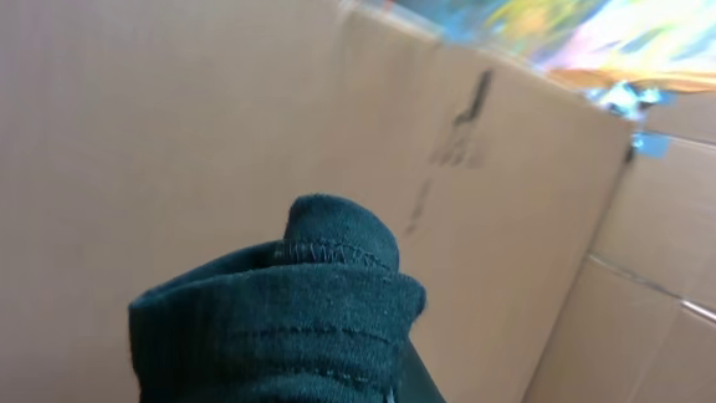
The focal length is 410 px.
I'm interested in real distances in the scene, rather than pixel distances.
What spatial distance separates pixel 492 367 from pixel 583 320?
26.6 centimetres

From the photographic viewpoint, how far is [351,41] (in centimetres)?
36.5

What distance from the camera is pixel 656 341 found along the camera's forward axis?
80.7cm

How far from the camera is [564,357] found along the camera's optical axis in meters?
0.962

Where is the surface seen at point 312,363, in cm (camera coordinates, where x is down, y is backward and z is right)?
(3.7, -9.3, -1.0)

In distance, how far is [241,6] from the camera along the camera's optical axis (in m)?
0.304

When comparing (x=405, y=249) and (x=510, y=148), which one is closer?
(x=405, y=249)

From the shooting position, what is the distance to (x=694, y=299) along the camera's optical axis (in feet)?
2.495

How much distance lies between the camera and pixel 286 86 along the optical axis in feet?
1.147

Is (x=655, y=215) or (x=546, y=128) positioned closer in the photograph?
(x=546, y=128)

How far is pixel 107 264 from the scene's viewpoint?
12.93 inches

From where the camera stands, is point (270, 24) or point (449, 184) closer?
point (270, 24)

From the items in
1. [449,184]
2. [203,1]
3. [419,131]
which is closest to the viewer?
[203,1]

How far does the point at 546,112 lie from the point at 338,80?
1.241 ft

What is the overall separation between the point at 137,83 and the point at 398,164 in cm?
27.2

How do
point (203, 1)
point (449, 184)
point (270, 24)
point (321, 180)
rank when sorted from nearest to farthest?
point (203, 1) < point (270, 24) < point (321, 180) < point (449, 184)

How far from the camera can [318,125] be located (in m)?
0.383

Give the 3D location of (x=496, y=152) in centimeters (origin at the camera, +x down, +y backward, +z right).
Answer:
(-7.0, -56.5, 19.8)

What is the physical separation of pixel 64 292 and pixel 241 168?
0.165 metres

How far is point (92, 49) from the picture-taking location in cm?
26.7

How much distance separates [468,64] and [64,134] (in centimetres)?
39.0

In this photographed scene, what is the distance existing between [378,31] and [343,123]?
9.2 cm

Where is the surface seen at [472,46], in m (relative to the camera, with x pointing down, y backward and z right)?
(-0.176, -0.451, 0.131)
